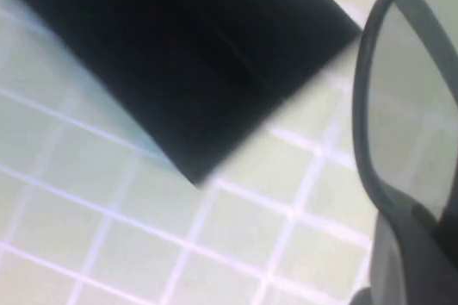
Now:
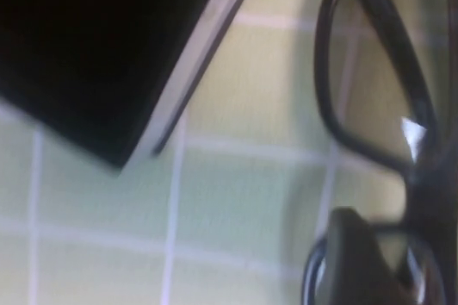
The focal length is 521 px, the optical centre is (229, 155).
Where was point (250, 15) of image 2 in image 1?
[278, 120]
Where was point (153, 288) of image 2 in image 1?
[173, 261]
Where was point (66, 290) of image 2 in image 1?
[118, 249]
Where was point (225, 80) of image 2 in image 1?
[254, 150]
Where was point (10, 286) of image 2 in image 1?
[82, 238]
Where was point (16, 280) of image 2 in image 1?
[88, 235]
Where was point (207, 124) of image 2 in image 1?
[237, 171]
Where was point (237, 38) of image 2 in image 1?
[267, 130]
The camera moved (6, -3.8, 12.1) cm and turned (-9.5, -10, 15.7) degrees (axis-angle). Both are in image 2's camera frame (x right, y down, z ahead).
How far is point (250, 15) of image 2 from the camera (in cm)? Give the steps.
Match in image 1: (278, 120)
Lens distortion: small
Without the rotation = (278, 120) rotated by (9.5, 10, -15.7) degrees = (350, 4)
Shift in x = 350 - 250 = 100 px
Pixels from centre = 350 - 229 = 121 px
Depth = (focal length * move right - pixels from centre * move ahead) / shift = (521 * 6 - 121 * 12.1) / 100 = (3126 - 1464.1) / 100 = 1661.9 / 100 = 16.6 cm
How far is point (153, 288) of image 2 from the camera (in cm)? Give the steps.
Match in image 1: (173, 261)
Lens distortion: small
Without the rotation = (173, 261) rotated by (9.5, 10, -15.7) degrees = (282, 173)
Shift in x = 282 - 153 = 129 px
Pixels from centre = 282 - 229 = 53 px
Depth = (focal length * move right - pixels from centre * move ahead) / shift = (521 * 6 - 53 * 12.1) / 129 = (3126 - 641.3) / 129 = 2484.7 / 129 = 19.3 cm
